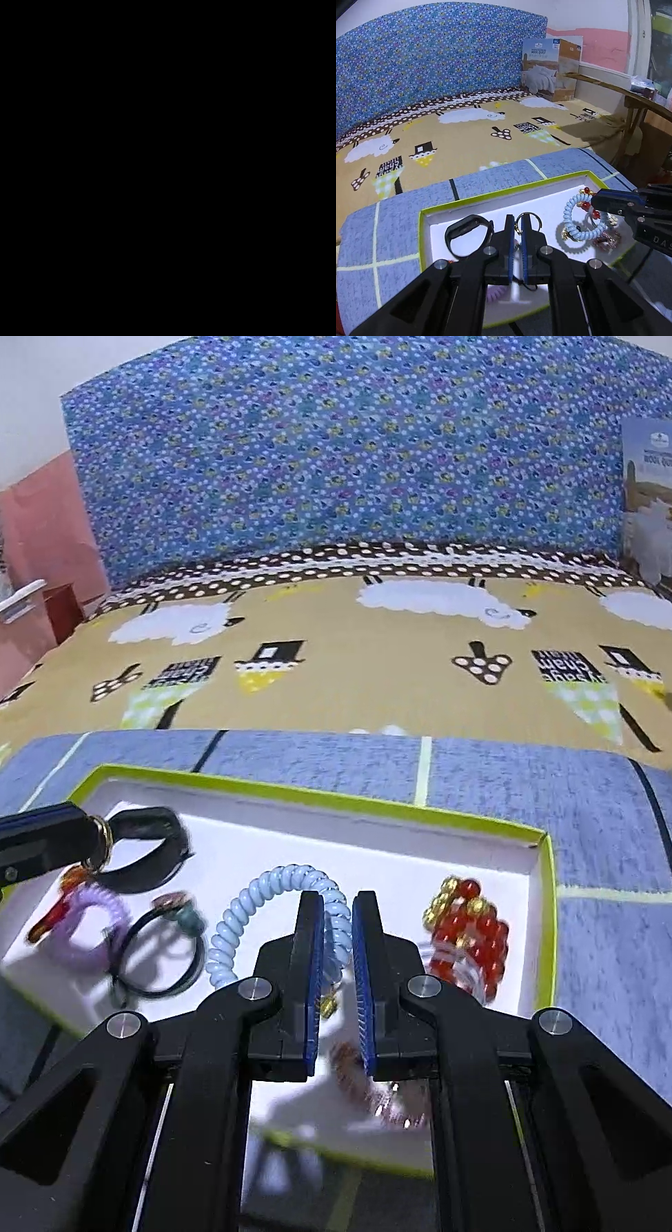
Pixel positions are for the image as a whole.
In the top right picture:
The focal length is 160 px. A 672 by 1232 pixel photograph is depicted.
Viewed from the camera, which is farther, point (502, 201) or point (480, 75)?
point (480, 75)

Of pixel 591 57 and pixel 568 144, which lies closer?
pixel 568 144

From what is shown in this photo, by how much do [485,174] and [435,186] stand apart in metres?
0.094

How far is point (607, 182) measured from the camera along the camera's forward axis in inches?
10.68

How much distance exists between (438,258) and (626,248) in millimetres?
256

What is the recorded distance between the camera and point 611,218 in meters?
0.185

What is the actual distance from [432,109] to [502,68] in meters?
0.676

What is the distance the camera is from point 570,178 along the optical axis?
0.248 m

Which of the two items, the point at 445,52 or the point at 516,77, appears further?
the point at 516,77

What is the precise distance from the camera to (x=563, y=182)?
0.245 m

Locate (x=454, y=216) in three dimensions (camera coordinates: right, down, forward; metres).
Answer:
(-0.069, 0.065, 0.204)

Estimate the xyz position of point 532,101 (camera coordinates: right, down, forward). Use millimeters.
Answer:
(192, -477, 1044)

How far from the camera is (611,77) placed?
86.8 centimetres

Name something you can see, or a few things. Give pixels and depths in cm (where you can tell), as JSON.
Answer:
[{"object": "sheep-print sheet", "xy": [472, 134], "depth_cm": 59.0}, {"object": "thin metal ring", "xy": [537, 216]}, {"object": "black band", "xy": [467, 227]}, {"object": "light blue coil band", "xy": [570, 205]}, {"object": "quilt box", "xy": [551, 70], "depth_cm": 95.7}, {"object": "green-rimmed white tray", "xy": [493, 196], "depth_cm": 21.2}]

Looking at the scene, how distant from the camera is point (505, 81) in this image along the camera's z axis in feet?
4.043

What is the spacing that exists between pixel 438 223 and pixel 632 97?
511 millimetres

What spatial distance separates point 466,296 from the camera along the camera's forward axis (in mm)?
45

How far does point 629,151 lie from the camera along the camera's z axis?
2.558 ft
